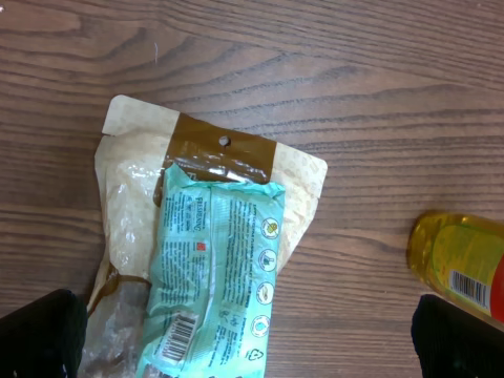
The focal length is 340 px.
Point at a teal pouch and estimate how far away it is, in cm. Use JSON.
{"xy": [207, 320], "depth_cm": 19.9}
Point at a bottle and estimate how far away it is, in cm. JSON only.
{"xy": [476, 258], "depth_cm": 21.5}
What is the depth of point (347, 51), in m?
0.242
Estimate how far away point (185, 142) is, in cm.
21.7
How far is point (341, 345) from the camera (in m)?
0.276
